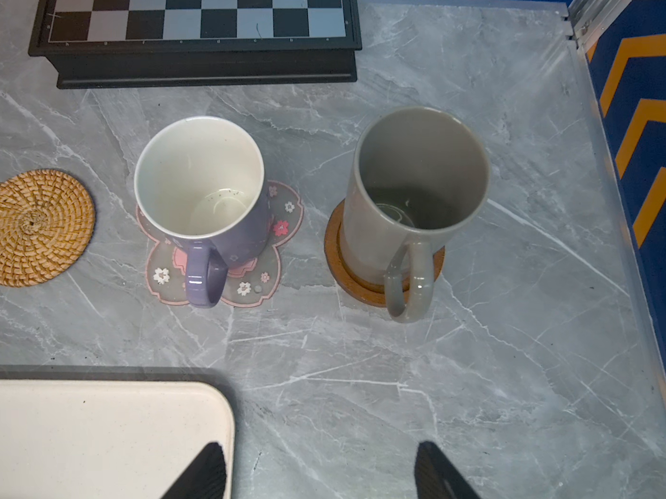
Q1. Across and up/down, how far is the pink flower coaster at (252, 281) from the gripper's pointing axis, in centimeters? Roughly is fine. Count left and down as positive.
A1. [6, 5]

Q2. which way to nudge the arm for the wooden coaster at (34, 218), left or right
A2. left

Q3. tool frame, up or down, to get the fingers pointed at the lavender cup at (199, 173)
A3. up

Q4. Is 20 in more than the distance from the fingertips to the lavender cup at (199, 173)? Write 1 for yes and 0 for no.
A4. 1

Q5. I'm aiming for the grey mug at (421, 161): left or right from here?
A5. right

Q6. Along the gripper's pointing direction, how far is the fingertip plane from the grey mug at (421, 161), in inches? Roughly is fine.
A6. 7

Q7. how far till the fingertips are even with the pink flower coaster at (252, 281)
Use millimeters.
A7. 194

